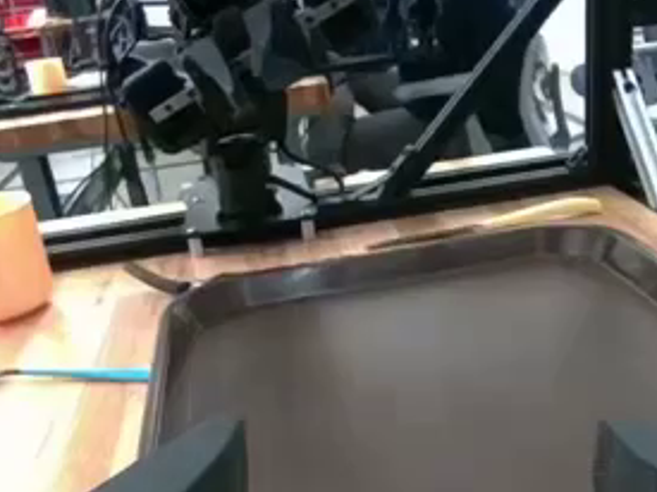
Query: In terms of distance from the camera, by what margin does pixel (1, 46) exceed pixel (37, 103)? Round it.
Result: Around 334 centimeters
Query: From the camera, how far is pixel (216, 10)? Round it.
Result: Around 58 centimeters
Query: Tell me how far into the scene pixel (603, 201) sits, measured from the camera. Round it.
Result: Around 72 centimeters
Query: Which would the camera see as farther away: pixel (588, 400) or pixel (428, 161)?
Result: Pixel (428, 161)
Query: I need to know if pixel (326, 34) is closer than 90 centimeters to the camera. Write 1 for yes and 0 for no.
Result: 1
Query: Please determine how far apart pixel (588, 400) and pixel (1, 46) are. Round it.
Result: Around 548 centimeters
